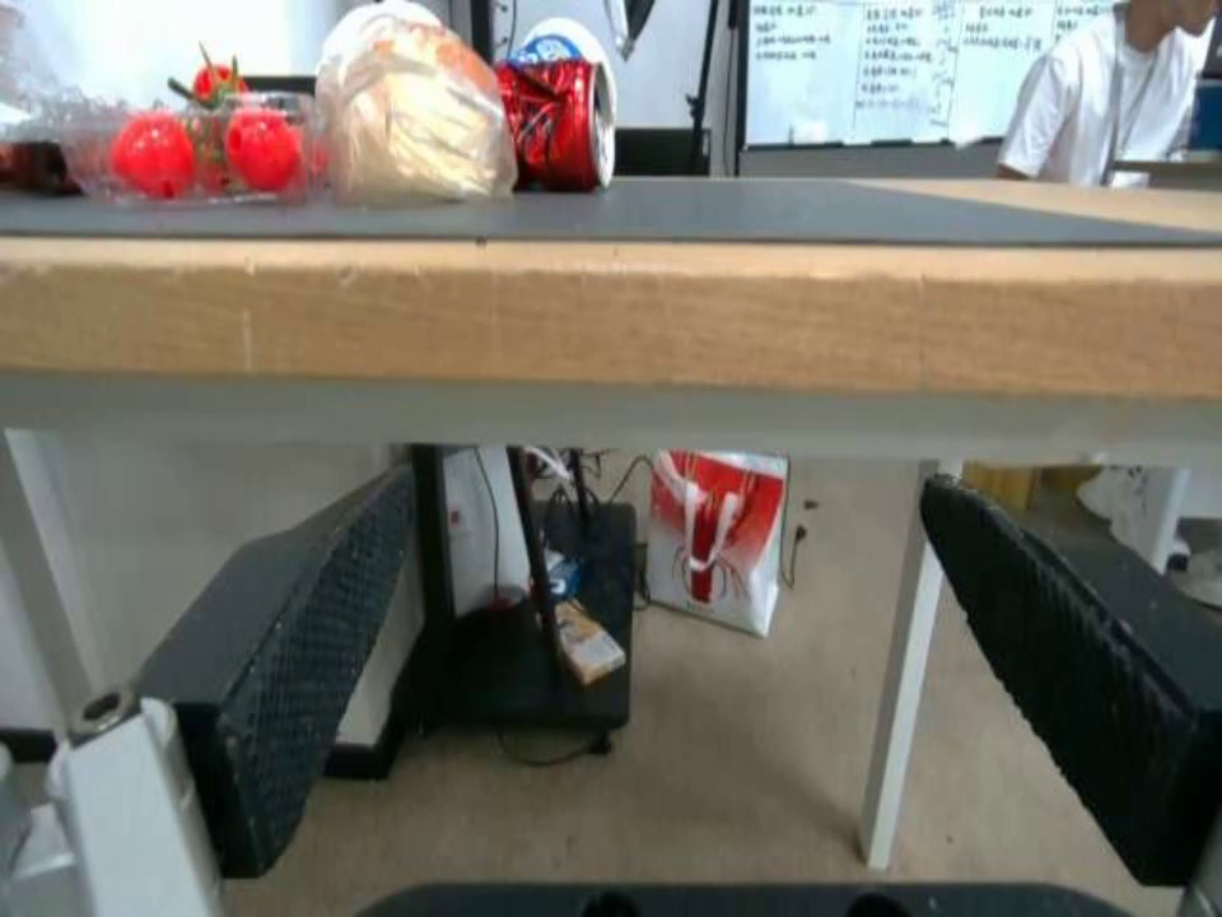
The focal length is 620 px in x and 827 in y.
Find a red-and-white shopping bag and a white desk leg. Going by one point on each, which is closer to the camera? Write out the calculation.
Red-and-white shopping bag: at (714, 501), depth ≈ 129.6 cm
White desk leg: at (910, 653), depth ≈ 77.7 cm
Depths: 77.7 < 129.6
Closer: white desk leg
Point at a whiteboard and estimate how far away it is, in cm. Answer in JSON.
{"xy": [842, 71], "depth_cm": 228.9}
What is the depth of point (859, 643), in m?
1.328
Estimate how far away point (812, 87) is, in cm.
231.0
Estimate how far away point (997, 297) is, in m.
0.120
